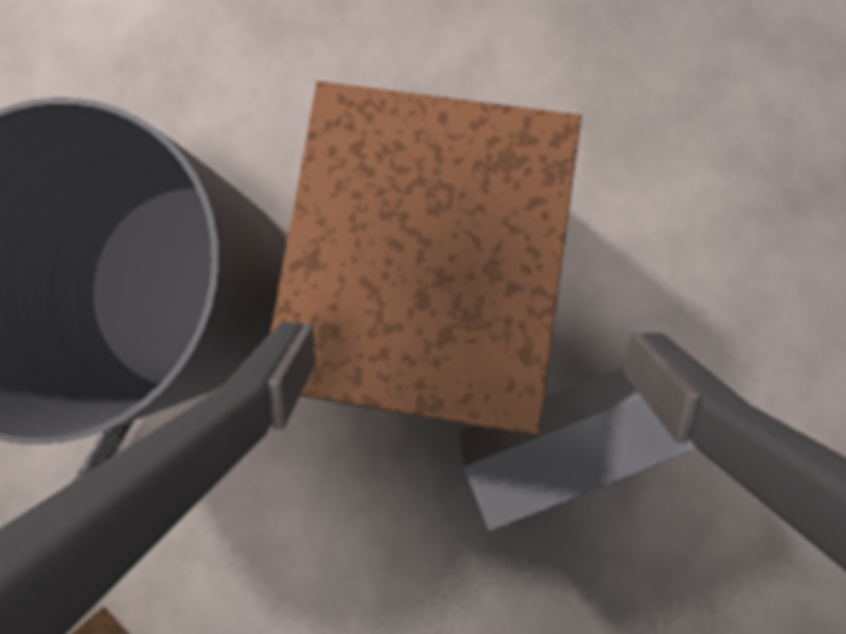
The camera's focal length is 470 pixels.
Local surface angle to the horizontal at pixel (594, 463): 0 deg
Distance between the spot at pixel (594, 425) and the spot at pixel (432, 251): 8.1 centimetres
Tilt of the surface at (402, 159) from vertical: 90 deg
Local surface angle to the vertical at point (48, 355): 3 deg
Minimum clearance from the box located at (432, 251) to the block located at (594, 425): 0.6 centimetres
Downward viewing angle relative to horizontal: 88 deg
